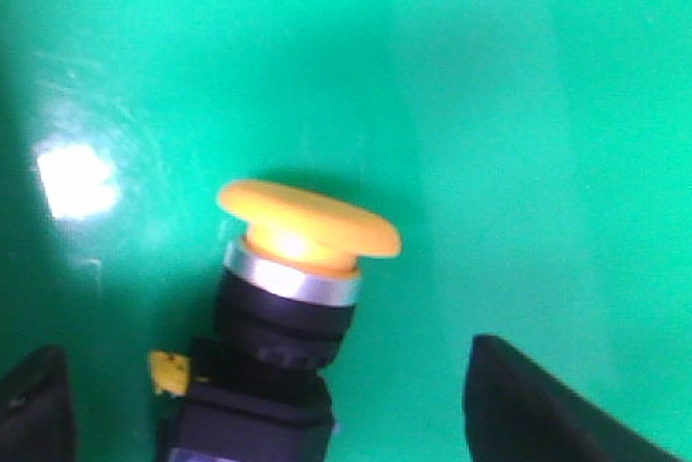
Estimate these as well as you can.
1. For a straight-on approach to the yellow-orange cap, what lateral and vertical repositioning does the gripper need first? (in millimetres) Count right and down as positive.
(+6, -26)
